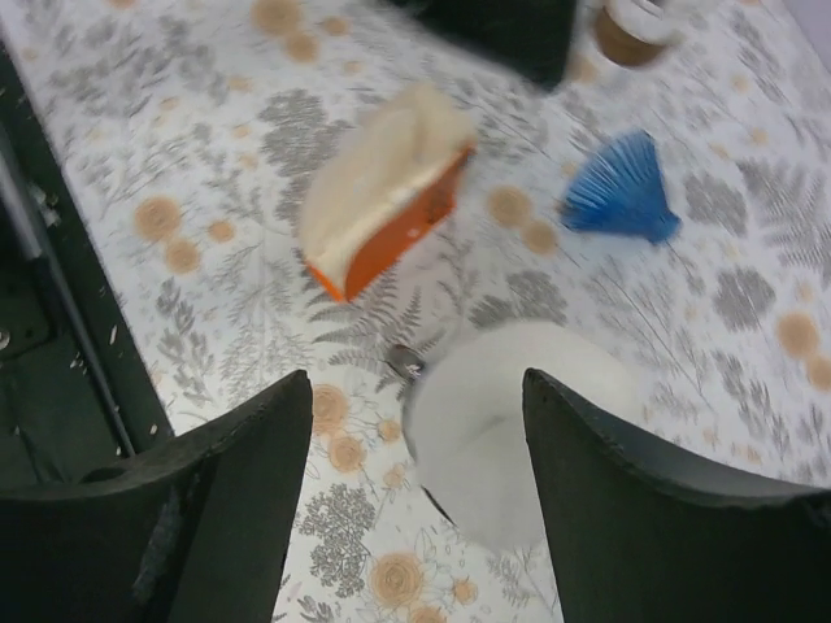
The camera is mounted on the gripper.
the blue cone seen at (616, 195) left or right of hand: right
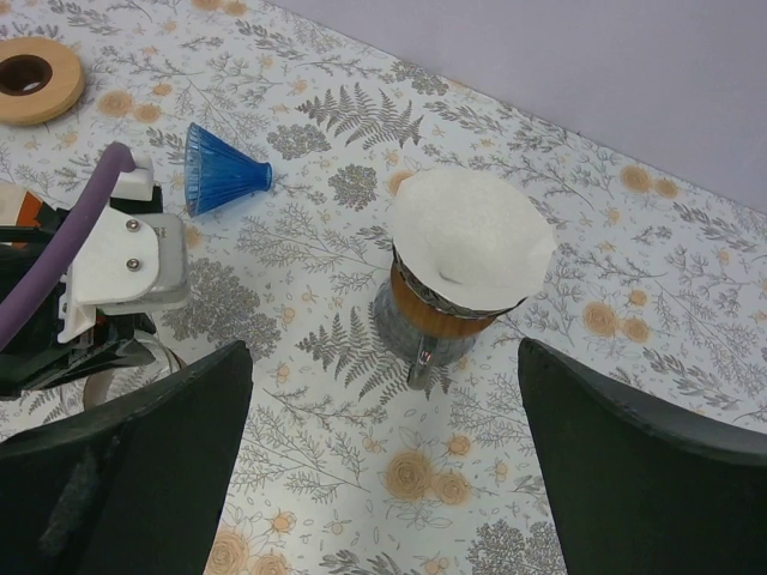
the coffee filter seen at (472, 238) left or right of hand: right
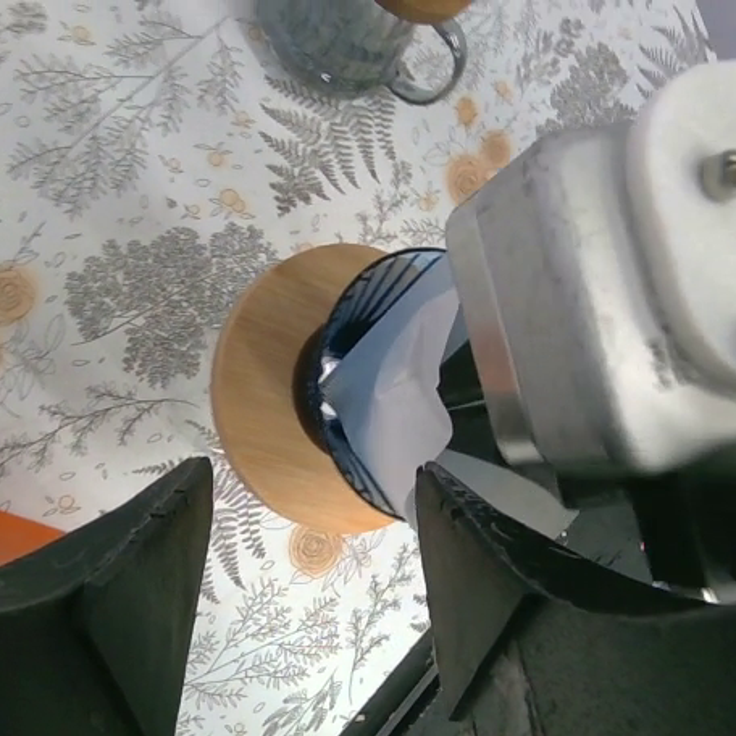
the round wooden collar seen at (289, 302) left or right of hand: left
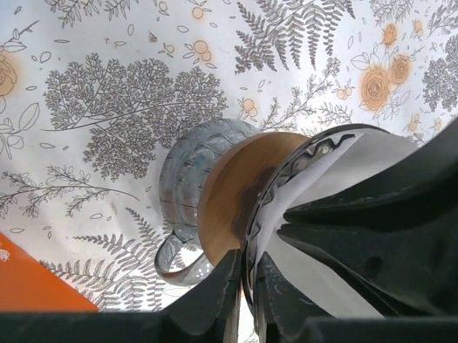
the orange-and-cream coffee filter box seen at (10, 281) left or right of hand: left
